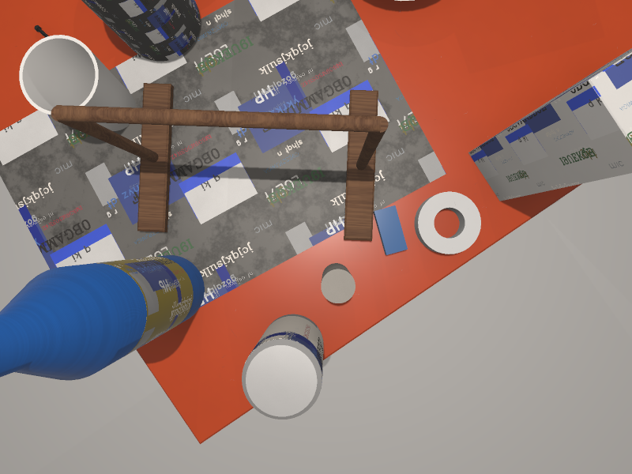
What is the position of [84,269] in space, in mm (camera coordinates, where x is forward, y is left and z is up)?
(284, 154, -22)

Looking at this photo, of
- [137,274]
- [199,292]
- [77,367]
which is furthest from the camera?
[199,292]

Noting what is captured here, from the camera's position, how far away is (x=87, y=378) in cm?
132.4

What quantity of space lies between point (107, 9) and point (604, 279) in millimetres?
1427

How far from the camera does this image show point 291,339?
35.2cm

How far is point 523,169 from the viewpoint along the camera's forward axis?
0.377m

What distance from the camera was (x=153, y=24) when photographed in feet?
1.300

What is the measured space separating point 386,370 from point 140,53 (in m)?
1.112

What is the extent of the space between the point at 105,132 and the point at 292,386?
0.844 feet

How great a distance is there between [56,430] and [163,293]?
130.8 cm

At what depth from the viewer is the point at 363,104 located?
45.4cm

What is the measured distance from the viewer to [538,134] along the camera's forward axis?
1.069ft

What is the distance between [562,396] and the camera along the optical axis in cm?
128.5

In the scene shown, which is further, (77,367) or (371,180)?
(371,180)

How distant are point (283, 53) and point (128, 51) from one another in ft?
0.564

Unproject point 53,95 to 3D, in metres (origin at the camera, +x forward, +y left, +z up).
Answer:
(0.411, 0.253, 0.136)

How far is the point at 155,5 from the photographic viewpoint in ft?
1.235

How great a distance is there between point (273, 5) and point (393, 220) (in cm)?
27.0

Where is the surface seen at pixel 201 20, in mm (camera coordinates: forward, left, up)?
(470, 126, 239)

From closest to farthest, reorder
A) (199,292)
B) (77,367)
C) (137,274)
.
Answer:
(77,367), (137,274), (199,292)

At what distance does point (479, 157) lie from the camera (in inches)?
17.43

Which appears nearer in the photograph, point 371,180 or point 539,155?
point 539,155

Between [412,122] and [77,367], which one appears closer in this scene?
[77,367]
